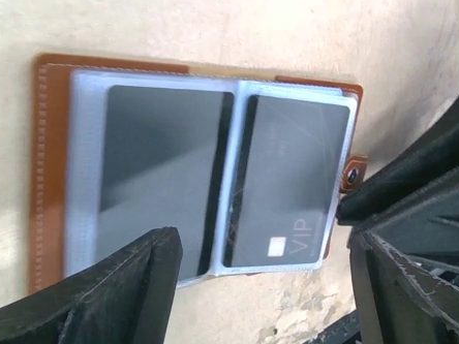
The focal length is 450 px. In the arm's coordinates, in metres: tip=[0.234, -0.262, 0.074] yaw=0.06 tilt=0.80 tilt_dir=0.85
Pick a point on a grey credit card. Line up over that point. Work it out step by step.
Grey credit card: pixel (295, 128)
Going straight down, the gripper lands at: (195, 193)
Error right in the image ≈ 0.050 m
Error up in the image ≈ 0.022 m
Image right, in the arm's axes = (cos(yaw), sin(yaw)) = (cos(0.06), sin(0.06)) = (0.998, 0.060)
Image up, in the arm's axes = (-sin(yaw), cos(yaw)) = (-0.060, 0.998)
Move = error right · image right + error up · image up = 0.050 · (0.998, 0.060) + 0.022 · (-0.060, 0.998) = (0.049, 0.025) m
New position = tip + move = (0.234, -0.262) + (0.049, 0.025) = (0.283, -0.237) m
Distance to move = √(0.049² + 0.025²) = 0.055 m
Lined up already (within 0.02 m)? 0.055 ≥ 0.02, so no
